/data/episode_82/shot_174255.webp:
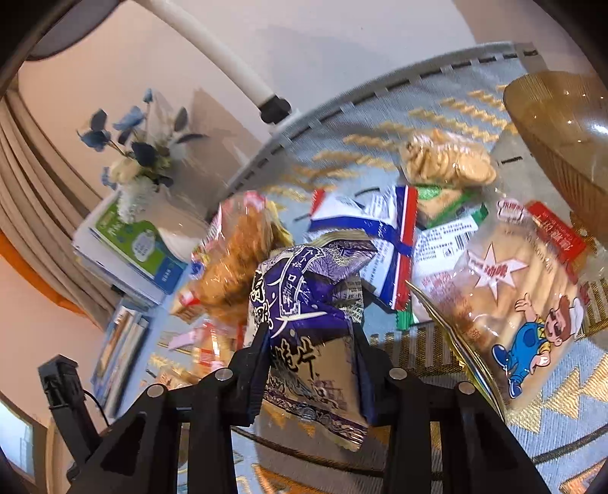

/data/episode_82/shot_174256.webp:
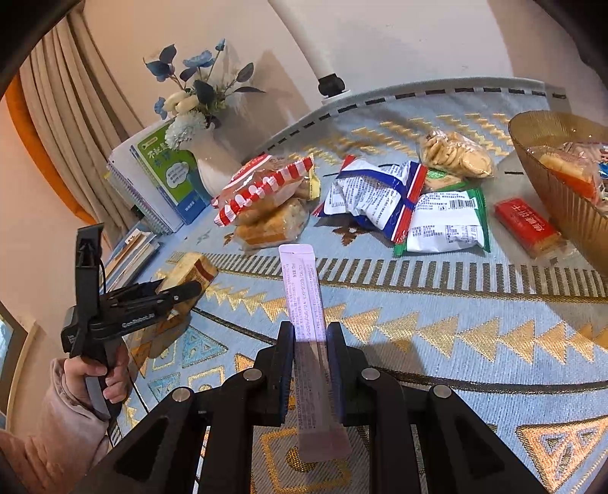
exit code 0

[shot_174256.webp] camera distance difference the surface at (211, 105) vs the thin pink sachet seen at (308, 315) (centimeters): 21.0
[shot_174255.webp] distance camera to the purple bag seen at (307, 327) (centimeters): 9.5
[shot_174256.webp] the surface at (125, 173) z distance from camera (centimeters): 42.1
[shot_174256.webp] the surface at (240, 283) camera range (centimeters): 24.4
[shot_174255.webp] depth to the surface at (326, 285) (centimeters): 11.0
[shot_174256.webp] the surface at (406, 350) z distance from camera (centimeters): 12.3
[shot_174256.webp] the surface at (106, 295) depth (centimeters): 19.9
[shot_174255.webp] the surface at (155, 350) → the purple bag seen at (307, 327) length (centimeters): 41.0
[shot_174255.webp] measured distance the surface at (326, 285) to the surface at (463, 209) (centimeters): 13.0
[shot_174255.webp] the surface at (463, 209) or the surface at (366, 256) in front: surface at (366, 256)
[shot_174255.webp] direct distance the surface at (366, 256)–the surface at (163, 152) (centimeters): 40.9
